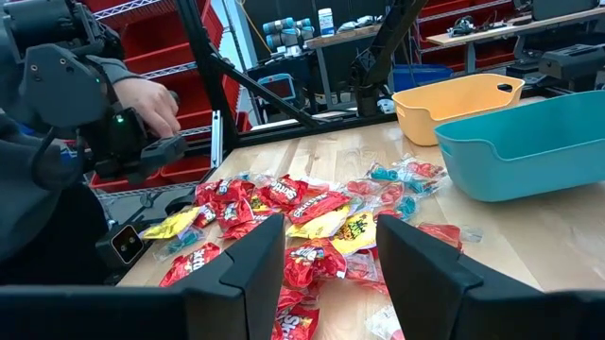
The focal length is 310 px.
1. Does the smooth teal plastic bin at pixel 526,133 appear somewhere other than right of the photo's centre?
no
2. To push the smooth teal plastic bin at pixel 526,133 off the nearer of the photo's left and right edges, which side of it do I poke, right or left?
left
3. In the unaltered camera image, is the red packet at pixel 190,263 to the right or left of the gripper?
left
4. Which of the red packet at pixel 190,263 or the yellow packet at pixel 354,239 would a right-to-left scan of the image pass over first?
the yellow packet
